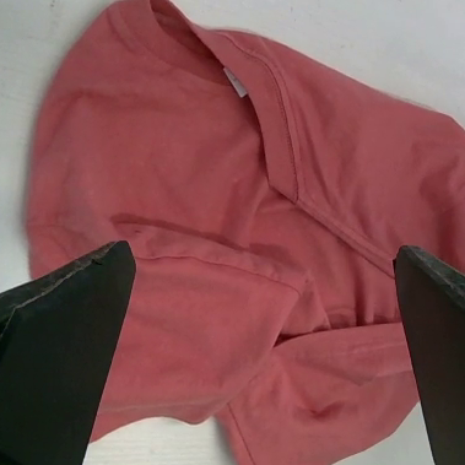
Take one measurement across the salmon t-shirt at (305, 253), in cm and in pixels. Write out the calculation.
Physical span ≈ 29.5 cm
Edge pixels: (227, 436), (377, 90)
Span in the image = sqrt((377 - 227)^2 + (436 - 90)^2) = 377 px
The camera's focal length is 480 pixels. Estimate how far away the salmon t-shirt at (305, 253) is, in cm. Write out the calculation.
Distance from the camera = focal length * physical span / span in the image = 480 * 29.5 / 377 = 37.6 cm
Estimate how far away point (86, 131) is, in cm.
30.2
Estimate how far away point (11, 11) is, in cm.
27.8
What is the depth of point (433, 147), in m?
0.43
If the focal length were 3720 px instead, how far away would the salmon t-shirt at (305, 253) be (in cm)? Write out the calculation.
Distance from the camera = focal length * physical span / span in the image = 3720 * 29.5 / 377 = 291.1 cm
